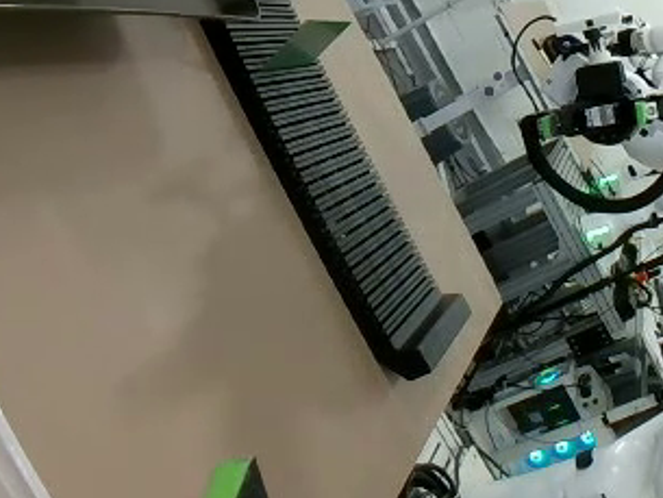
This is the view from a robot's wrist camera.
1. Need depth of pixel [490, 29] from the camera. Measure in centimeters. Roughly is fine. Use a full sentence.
From the lens, pixel [490, 29] is about 395 cm away.
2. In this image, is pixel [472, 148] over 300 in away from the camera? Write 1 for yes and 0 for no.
0
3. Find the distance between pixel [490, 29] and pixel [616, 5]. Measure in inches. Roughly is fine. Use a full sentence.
Going straight from pixel [490, 29] to pixel [616, 5] covers 29 in.
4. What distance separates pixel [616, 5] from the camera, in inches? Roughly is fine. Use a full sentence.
Relative to the camera, pixel [616, 5] sits at a depth of 155 in.
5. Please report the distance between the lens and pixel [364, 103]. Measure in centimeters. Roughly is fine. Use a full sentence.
The range from the camera to pixel [364, 103] is 104 cm.
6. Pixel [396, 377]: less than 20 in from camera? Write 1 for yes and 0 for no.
0
